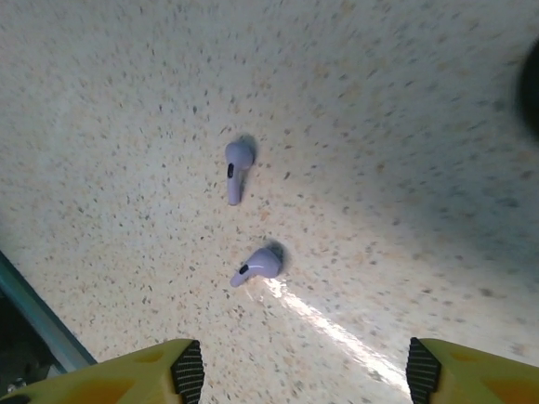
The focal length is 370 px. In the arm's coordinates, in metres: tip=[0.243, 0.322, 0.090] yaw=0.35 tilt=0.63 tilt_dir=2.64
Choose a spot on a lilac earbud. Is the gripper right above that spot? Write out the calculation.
Lilac earbud: pixel (263, 264)
Going straight down, the gripper lands at: (380, 298)
Error right in the image ≈ -0.056 m
Error up in the image ≈ 0.014 m
Image right, in the arm's axes = (cos(yaw), sin(yaw)) = (cos(0.35), sin(0.35)) = (0.939, 0.343)
Image up, in the arm's axes = (-sin(yaw), cos(yaw)) = (-0.343, 0.939)
Move = error right × image right + error up × image up = -0.056 × (0.939, 0.343) + 0.014 × (-0.343, 0.939) = (-0.057, -0.006) m
Target = tip + move = (0.243, 0.322) + (-0.057, -0.006) = (0.186, 0.316) m
Distance to move = √((-0.057)² + (-0.006)²) = 0.057 m
Lined up (within 0.02 m)? 0.057 ≥ 0.02, so no
